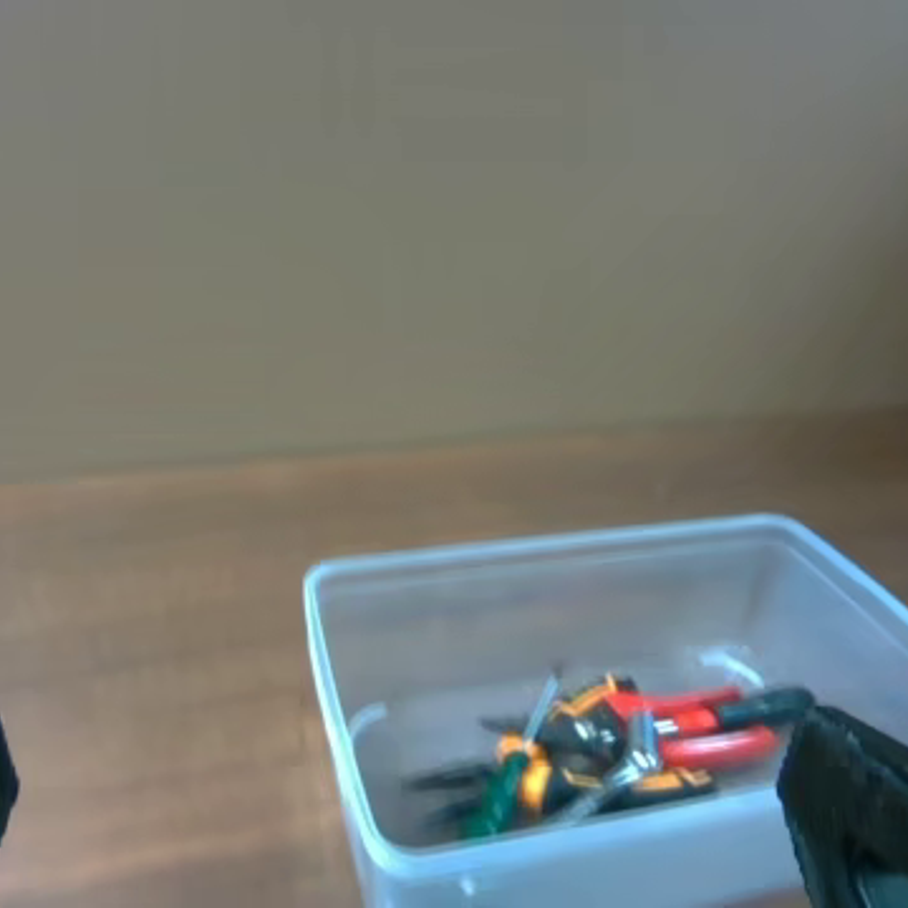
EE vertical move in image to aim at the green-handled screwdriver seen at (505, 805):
down
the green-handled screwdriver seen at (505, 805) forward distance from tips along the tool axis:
22 cm
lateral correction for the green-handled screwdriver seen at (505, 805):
right
